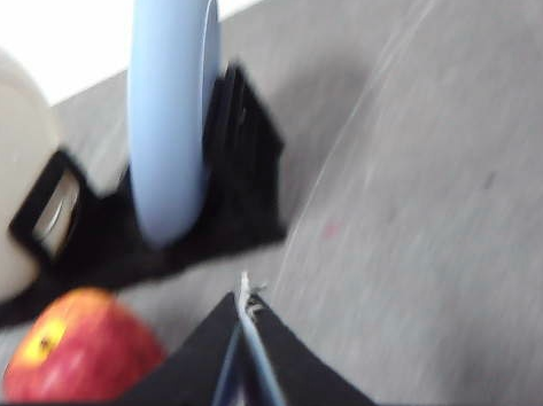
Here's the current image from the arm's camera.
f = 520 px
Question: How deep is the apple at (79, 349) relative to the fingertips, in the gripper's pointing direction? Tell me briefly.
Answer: The approach-axis offset between the TCP and the apple at (79, 349) is 3.3 in.

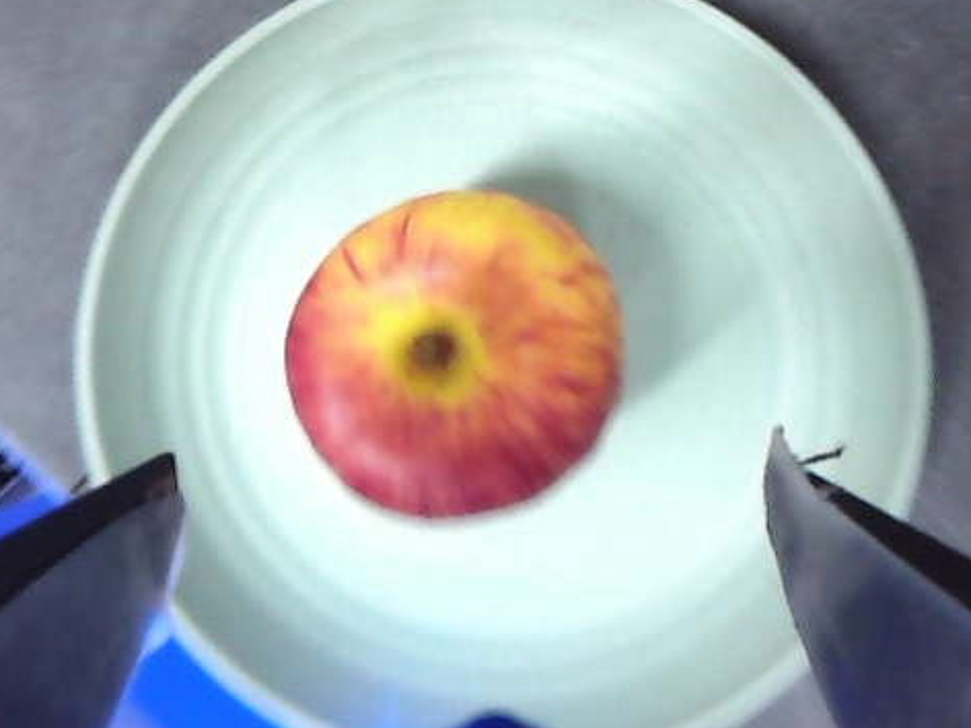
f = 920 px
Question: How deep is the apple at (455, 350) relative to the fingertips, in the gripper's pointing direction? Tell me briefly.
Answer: The approach-axis offset between the TCP and the apple at (455, 350) is 1.8 in.

